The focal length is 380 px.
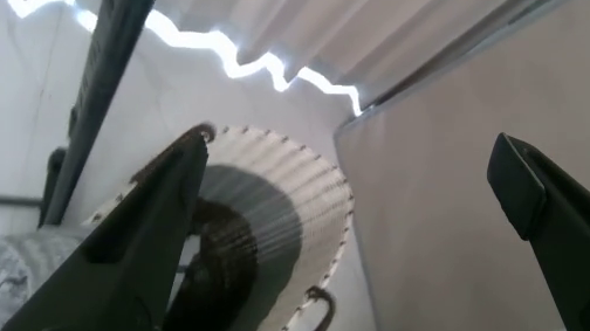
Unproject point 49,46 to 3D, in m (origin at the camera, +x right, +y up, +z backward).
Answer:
(-0.614, 0.300, -0.971)

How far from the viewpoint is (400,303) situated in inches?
44.02

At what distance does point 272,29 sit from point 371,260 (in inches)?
31.61

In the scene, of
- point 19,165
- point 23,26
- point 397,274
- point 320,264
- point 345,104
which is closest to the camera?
point 320,264

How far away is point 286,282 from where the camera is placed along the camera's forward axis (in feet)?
2.429

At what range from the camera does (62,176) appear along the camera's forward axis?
0.537 m

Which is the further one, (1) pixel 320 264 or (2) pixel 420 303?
(2) pixel 420 303

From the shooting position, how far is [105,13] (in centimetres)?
30.7

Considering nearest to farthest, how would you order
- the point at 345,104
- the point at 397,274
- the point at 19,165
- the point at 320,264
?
the point at 320,264
the point at 19,165
the point at 397,274
the point at 345,104

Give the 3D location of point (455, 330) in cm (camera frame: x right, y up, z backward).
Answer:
(42.3, -43.4, -97.0)

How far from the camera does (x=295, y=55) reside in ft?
4.266

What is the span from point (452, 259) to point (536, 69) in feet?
1.794

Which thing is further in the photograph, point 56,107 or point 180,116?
point 180,116

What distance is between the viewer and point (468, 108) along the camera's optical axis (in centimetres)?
104.9

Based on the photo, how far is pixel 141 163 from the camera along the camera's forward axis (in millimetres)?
982

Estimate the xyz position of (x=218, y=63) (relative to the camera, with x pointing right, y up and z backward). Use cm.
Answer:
(-25.0, 33.5, -125.0)

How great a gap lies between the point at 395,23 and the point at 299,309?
995 mm

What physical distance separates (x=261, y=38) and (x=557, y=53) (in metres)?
0.830

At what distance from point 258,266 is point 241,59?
0.713 m

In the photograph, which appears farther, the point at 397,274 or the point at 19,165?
the point at 397,274

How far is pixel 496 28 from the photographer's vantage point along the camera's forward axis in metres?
1.169

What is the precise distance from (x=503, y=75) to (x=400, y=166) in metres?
0.401

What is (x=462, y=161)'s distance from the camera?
1038 mm
